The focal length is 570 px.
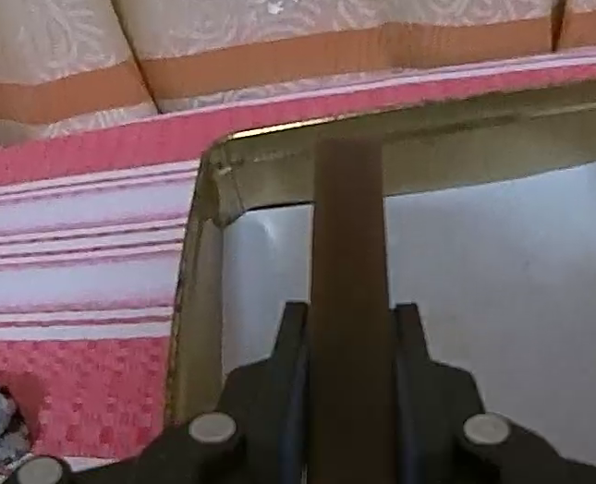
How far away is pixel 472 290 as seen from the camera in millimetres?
193

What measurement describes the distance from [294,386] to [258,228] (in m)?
0.136

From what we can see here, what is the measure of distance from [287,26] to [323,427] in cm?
27.8

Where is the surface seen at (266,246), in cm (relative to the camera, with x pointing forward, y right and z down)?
(21.8, -1.2, 0.2)

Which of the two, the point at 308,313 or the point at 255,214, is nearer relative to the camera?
the point at 308,313

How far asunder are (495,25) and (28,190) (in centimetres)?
30.6

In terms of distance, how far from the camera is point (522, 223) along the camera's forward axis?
21.2 cm

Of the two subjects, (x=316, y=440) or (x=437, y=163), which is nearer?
(x=316, y=440)

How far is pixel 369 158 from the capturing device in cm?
13.2

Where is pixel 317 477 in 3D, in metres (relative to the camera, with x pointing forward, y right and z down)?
(0.090, 0.003, 0.040)

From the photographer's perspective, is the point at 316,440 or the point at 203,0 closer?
the point at 316,440

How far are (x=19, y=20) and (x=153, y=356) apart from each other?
230mm

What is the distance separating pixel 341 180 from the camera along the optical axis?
0.422ft

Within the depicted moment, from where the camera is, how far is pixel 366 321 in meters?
0.107

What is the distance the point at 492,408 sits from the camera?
0.158m

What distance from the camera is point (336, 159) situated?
0.133 meters

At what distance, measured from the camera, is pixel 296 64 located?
0.340m
